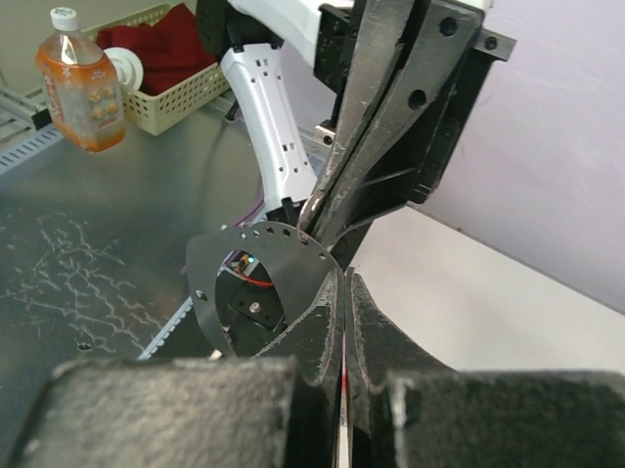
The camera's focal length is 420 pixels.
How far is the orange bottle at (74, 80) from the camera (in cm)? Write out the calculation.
True span ≈ 10.1 cm
Endpoints: (44, 89), (115, 69)
Span in the image = √((115 − 44)² + (89 − 69)²) = 74 px
Distance from the camera = focal length × true span ÷ span in the image = 420 × 10.1 ÷ 74 = 57.3 cm
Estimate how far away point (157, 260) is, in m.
0.58
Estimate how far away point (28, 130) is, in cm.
65.5
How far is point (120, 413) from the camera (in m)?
0.03
